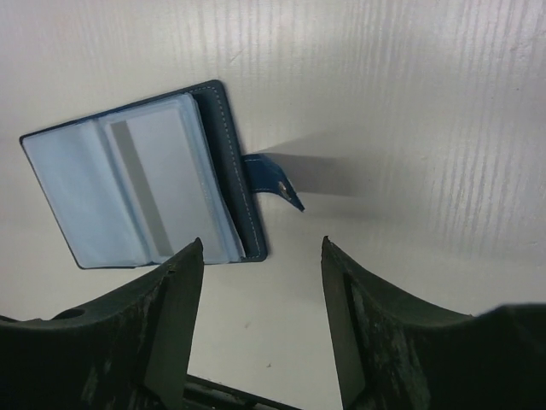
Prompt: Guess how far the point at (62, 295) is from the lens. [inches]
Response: It's roughly 11.2 in from the lens.

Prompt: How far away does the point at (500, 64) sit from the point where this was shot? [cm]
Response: Roughly 13.1 cm.

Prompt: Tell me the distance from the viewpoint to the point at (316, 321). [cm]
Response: Looks like 20.9 cm.

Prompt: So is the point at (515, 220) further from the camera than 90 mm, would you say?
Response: yes

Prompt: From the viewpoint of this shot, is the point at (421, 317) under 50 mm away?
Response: no

